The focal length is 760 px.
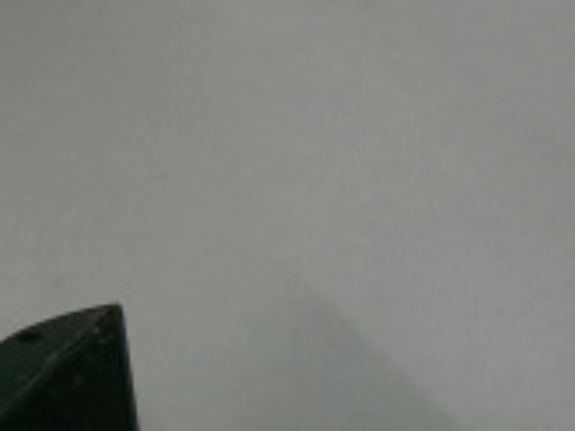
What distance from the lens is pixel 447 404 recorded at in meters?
0.11

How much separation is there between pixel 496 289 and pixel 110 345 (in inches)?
2.44

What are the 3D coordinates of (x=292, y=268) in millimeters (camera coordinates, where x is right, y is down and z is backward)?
(1, 9, -132)

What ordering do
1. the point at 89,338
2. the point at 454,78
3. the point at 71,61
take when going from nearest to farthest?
1. the point at 89,338
2. the point at 454,78
3. the point at 71,61

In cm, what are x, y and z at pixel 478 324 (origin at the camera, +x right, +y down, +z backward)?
(3.1, 1.7, -11.8)

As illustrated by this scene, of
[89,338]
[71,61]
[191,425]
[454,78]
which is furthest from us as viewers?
[71,61]

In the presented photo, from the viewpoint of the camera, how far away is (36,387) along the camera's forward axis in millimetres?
75

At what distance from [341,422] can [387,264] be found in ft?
0.09

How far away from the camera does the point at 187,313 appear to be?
13.2 centimetres

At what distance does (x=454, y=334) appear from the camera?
11.8 centimetres

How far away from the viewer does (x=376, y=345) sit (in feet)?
0.39

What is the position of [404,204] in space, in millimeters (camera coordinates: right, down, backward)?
(21, -2, -133)

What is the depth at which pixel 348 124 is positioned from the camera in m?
0.15

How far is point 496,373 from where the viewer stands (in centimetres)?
11.2

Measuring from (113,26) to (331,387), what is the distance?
0.10 metres

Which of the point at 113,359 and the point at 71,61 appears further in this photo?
the point at 71,61

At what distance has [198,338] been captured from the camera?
0.424 feet

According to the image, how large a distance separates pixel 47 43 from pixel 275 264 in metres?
0.08

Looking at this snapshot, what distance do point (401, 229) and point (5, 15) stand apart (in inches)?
4.32

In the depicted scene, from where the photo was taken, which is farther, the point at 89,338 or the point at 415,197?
the point at 415,197

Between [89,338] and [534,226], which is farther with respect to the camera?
[534,226]

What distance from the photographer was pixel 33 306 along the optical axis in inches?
5.56
